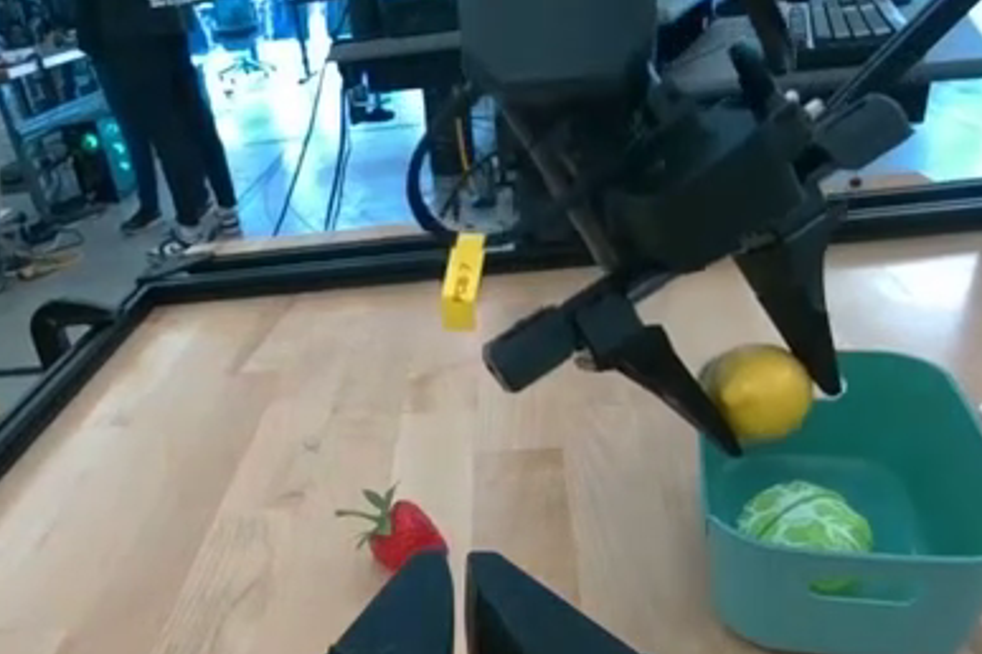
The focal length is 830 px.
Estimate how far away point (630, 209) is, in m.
0.293
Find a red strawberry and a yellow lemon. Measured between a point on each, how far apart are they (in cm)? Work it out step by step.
Red strawberry: at (407, 533), depth ~ 37.2 cm
Yellow lemon: at (754, 378), depth ~ 33.6 cm
Difference in the image plane ~ 15.7 cm
Depth difference = 37.2 - 33.6 = 3.6 cm
Distance = sqrt(difference in the image plane**2 + depth difference**2) = sqrt(15.7**2 + 3.6**2) = 16.1 cm
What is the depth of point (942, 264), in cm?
58.9
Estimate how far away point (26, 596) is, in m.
0.408
